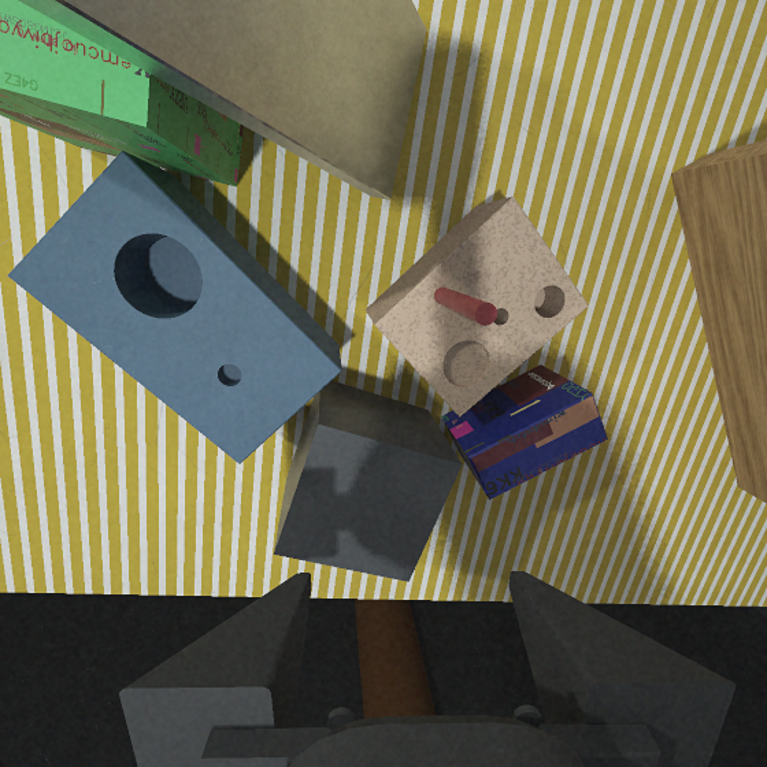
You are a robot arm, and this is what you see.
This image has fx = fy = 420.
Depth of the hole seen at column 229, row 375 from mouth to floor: 0.006 metres
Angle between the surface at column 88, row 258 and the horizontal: 0 deg
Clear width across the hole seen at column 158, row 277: 0.027 metres
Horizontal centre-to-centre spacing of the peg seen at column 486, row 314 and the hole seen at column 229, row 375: 0.082 metres
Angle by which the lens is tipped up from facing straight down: 19 deg
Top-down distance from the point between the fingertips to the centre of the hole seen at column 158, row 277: 0.118 metres
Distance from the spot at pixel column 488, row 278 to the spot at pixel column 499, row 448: 0.068 metres
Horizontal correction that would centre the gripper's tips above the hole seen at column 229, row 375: 0.080 metres
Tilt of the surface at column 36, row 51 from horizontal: 0 deg
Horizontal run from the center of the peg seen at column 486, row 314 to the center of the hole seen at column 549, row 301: 0.042 metres
